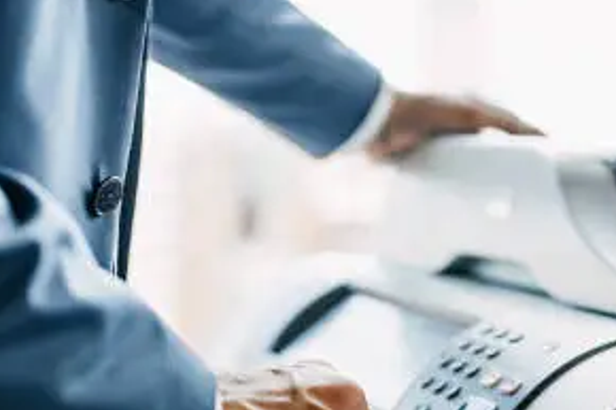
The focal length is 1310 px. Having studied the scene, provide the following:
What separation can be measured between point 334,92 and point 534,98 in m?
0.82

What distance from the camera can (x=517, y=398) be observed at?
28.3 inches

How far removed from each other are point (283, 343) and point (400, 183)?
0.17m

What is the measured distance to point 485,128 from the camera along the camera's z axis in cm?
112

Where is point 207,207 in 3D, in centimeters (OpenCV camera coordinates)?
(-13, 0, 176)

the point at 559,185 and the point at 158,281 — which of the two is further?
the point at 158,281

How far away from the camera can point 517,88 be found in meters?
1.82

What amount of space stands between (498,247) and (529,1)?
0.92 m

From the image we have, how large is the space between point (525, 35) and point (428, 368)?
107 cm

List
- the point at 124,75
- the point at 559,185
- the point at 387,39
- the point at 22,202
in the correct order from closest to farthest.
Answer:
1. the point at 22,202
2. the point at 124,75
3. the point at 559,185
4. the point at 387,39

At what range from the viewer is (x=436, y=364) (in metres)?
0.82

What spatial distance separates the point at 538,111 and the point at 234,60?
2.90ft

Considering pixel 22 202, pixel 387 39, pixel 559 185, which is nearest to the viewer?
pixel 22 202

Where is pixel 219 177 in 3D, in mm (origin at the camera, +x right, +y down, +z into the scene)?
(-116, -36, 1749)

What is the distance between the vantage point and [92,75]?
643 millimetres

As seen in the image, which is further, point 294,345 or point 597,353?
point 294,345

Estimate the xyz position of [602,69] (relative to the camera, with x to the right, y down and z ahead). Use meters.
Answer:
(0.41, -0.19, 1.82)

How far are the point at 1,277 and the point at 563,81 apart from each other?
1432mm

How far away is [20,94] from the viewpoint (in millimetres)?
585

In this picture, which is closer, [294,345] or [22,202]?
[22,202]

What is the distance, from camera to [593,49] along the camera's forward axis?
1.82 metres

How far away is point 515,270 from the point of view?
98cm

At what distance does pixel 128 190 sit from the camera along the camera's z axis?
0.70 metres
